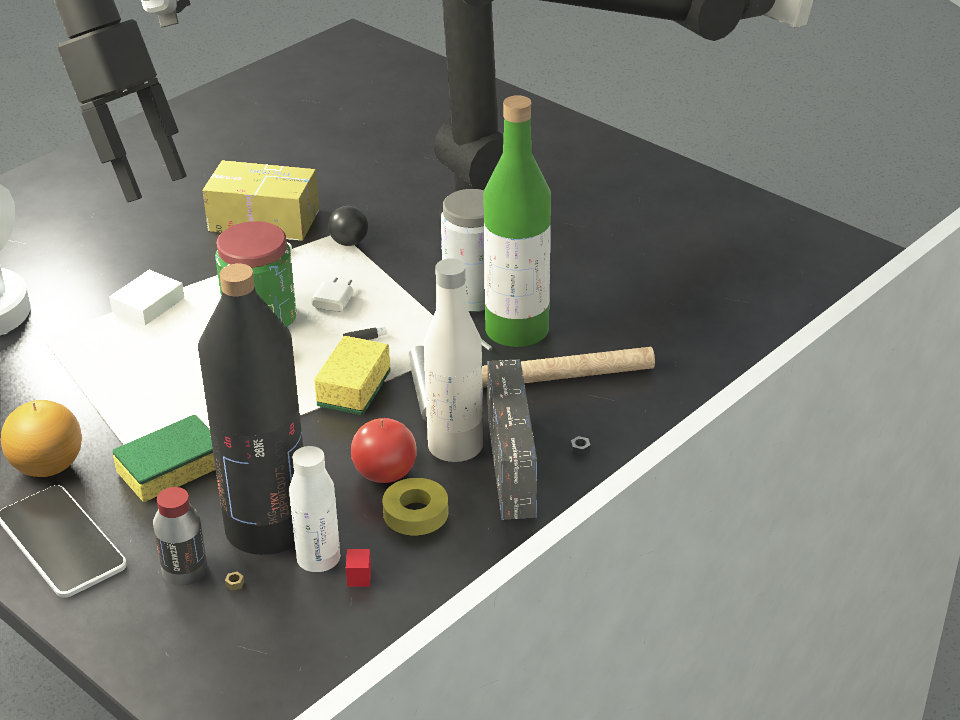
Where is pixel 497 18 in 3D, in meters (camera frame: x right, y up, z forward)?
(0.049, 0.947, 4.456)

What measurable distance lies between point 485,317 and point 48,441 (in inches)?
20.83

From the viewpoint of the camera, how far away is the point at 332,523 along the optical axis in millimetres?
1567

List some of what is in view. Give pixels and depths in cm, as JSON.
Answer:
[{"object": "bottle", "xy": [179, 538], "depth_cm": 154.3}, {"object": "phone", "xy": [61, 541], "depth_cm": 162.0}]

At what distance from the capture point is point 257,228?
188.4cm

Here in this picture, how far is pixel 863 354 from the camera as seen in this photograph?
168.0 centimetres

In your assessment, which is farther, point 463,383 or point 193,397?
point 193,397

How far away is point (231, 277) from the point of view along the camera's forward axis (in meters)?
1.455

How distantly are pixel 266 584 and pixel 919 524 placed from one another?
90.2cm

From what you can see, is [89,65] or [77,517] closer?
[89,65]

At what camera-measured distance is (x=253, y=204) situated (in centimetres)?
205.8

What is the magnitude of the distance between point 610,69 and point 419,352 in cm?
251.6

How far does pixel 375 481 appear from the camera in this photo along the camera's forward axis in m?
1.680

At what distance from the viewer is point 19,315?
1925 millimetres

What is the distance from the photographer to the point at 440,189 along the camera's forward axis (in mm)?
2176

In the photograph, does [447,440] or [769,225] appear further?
[769,225]

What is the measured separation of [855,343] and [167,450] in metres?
0.725

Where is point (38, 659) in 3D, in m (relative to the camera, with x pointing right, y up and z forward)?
(-0.708, -0.480, 2.577)
